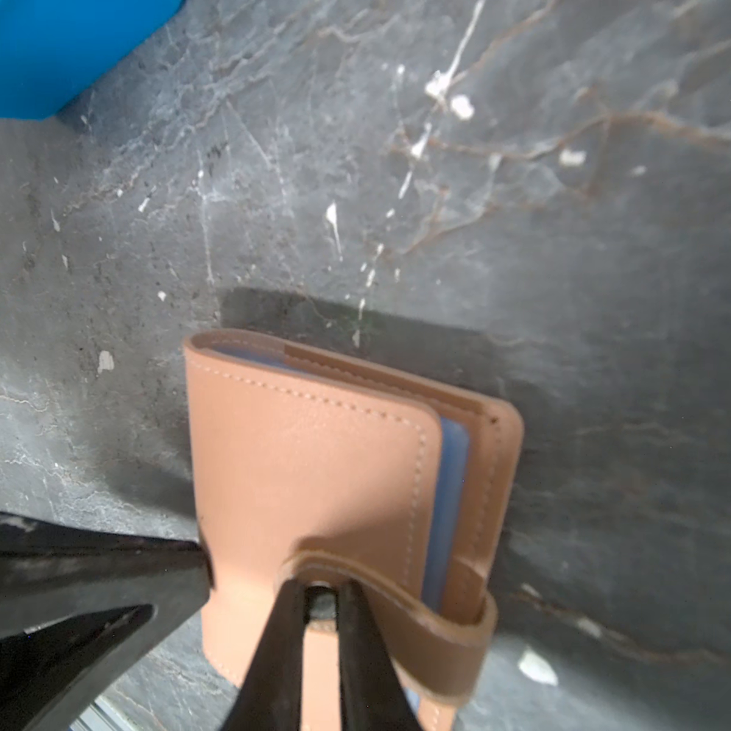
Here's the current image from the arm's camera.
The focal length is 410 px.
end effector lateral offset to the strap near <454, 638> (cm; count right as positive):
2.7
depth to the strap near <454, 638> (cm):
8.2
